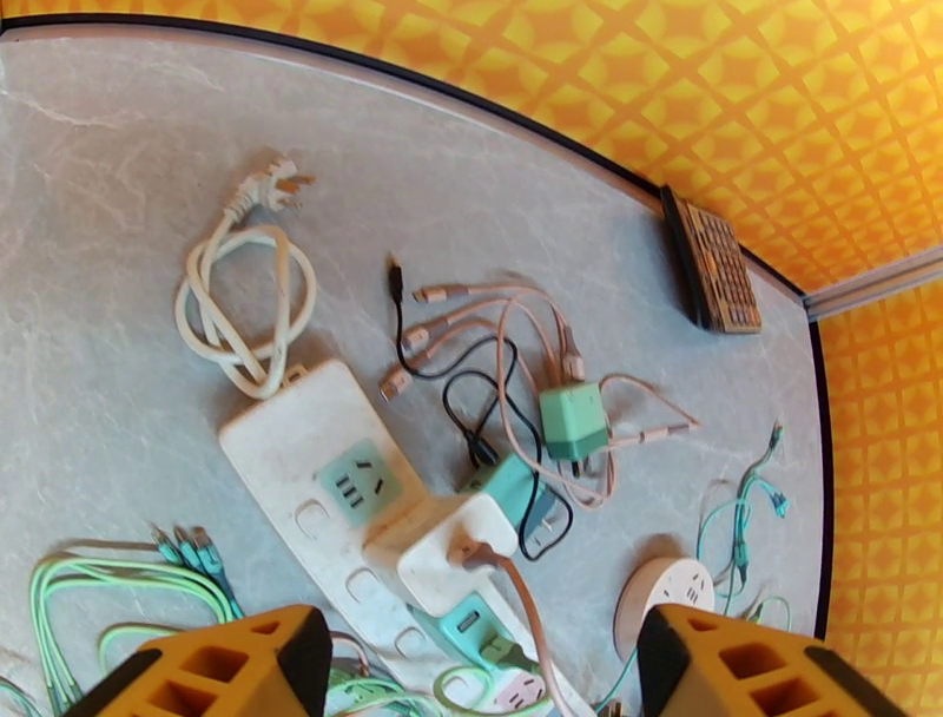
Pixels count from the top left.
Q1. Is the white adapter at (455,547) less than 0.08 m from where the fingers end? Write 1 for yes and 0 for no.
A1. 0

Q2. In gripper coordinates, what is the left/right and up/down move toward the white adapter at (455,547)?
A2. 0.010 m left / 0.069 m down

